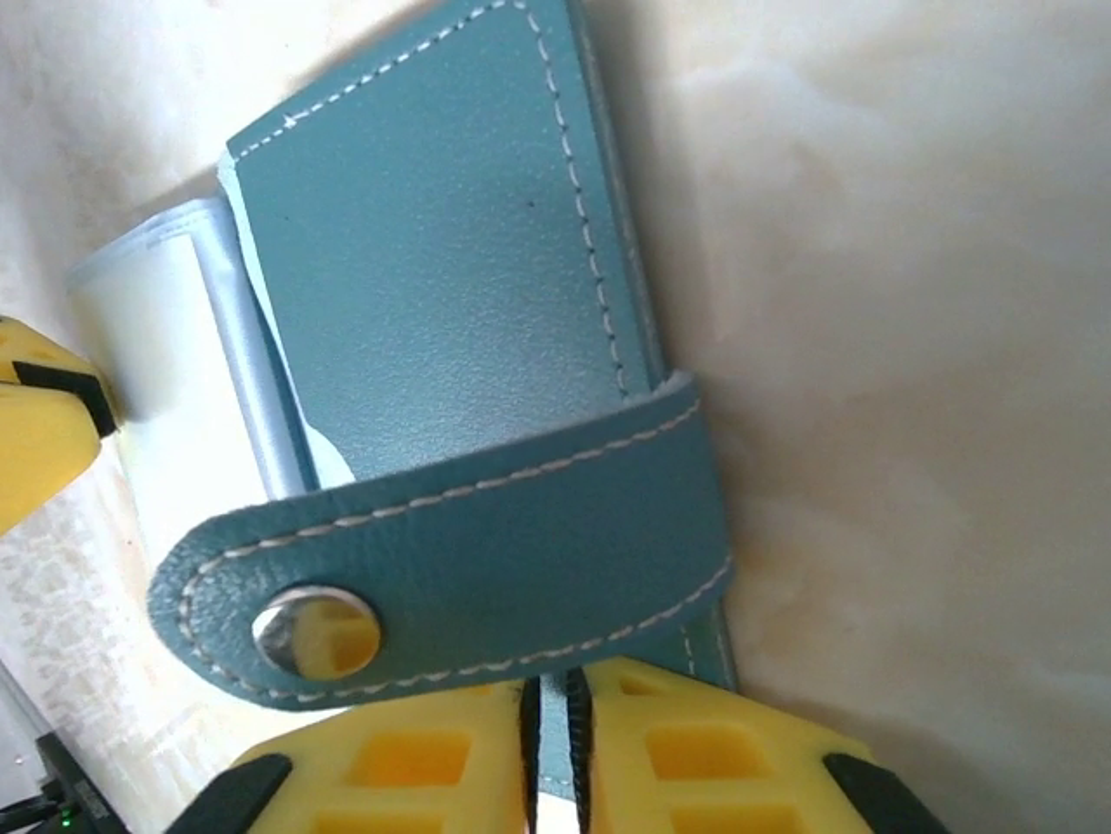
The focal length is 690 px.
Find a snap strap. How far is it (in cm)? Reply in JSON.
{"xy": [469, 539], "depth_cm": 5.7}
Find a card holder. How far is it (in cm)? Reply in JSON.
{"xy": [434, 226], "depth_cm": 7.6}
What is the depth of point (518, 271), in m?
0.072
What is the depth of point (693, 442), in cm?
6.3
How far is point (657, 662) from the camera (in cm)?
8.2
